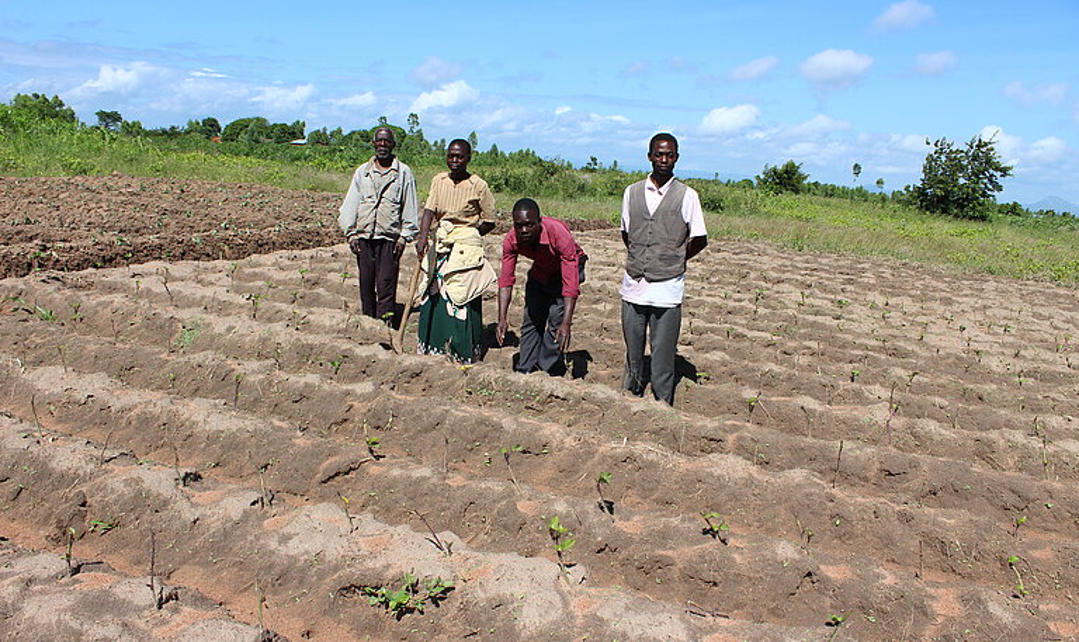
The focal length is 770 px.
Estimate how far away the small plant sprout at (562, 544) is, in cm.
322.5
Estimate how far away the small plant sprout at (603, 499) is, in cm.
341.4
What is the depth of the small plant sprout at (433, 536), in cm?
295.9
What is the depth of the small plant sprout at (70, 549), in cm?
273.6
